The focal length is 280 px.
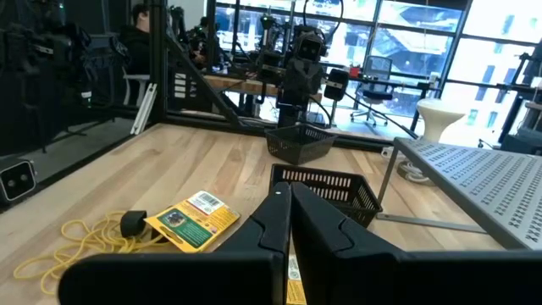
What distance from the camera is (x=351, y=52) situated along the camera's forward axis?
3.538m

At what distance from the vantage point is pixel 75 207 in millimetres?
378

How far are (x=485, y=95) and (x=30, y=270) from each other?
4.536 metres

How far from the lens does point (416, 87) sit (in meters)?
3.540

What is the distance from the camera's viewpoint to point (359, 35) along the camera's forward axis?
3456 mm

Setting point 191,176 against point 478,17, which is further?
point 478,17

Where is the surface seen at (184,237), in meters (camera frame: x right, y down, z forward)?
(-0.096, 0.097, 0.314)

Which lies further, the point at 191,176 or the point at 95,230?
the point at 191,176

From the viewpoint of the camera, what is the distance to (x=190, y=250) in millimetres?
300

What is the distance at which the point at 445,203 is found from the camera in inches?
20.61

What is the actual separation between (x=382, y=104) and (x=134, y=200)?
12.239 ft

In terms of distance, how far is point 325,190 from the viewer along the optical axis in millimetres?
475

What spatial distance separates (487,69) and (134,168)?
4.353m

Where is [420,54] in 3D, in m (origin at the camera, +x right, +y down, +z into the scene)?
(1.910, -1.222, 3.477)

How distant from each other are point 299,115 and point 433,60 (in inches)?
139.78

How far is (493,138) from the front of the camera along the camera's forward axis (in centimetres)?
350.5

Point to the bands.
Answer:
[85,241]

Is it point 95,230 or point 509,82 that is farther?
point 509,82
